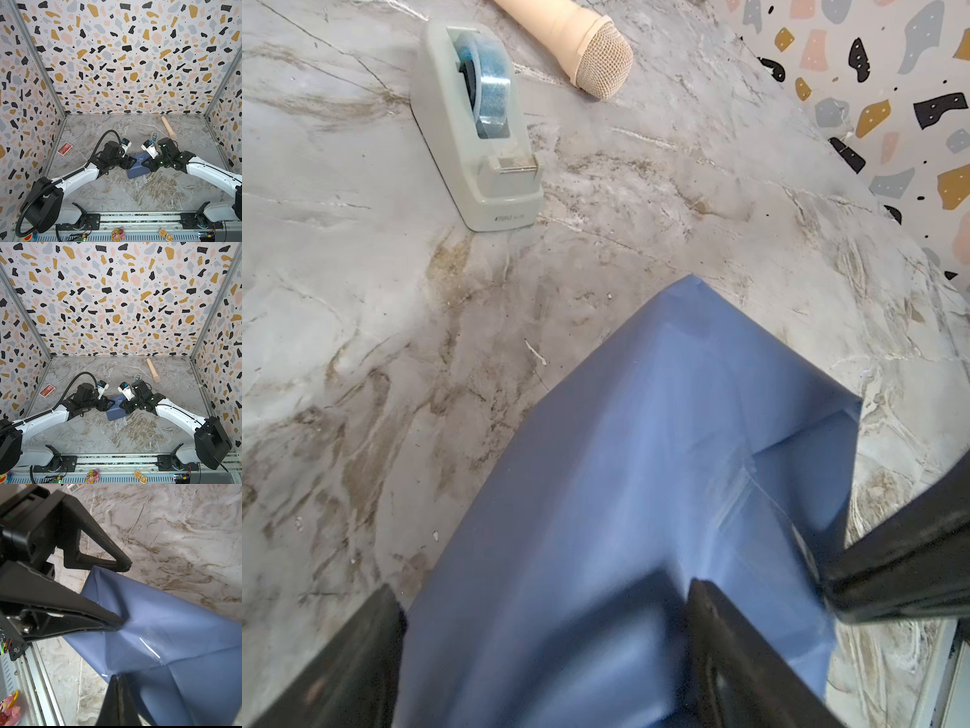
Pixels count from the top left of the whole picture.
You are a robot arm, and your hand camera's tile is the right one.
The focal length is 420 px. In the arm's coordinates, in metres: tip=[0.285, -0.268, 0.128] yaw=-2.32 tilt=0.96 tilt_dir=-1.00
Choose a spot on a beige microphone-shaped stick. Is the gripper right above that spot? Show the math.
Beige microphone-shaped stick: at (558, 21)
Where the gripper would land: (542, 616)
Offset right in the picture ≈ 0.041 m
Offset up in the picture ≈ 0.385 m
Picture right, in the arm's axes = (cos(yaw), sin(yaw)) = (cos(-2.32), sin(-2.32)) = (-0.681, -0.732)
Picture up, in the arm's axes = (-sin(yaw), cos(yaw)) = (0.732, -0.681)
Move = offset right · picture right + offset up · picture up = 0.041 · (-0.681, -0.732) + 0.385 · (0.732, -0.681) = (0.254, -0.292) m
Target = tip + move = (0.285, -0.268) + (0.254, -0.292) = (0.539, -0.560) m
Distance to move = √(0.254² + (-0.292)²) = 0.387 m
Lined up (within 0.02 m)? 0.387 ≥ 0.02, so no
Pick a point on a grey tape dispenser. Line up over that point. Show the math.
Grey tape dispenser: at (479, 118)
Where the gripper would land: (542, 616)
Offset right in the picture ≈ -0.014 m
Offset up in the picture ≈ 0.245 m
Picture right, in the arm's axes = (cos(yaw), sin(yaw)) = (cos(-2.32), sin(-2.32)) = (-0.681, -0.732)
Picture up, in the arm's axes = (-sin(yaw), cos(yaw)) = (0.732, -0.681)
Move = offset right · picture right + offset up · picture up = -0.014 · (-0.681, -0.732) + 0.245 · (0.732, -0.681) = (0.189, -0.157) m
Target = tip + move = (0.285, -0.268) + (0.189, -0.157) = (0.474, -0.425) m
Distance to move = √(0.189² + (-0.157)²) = 0.246 m
Lined up already (within 0.02 m)? 0.246 ≥ 0.02, so no
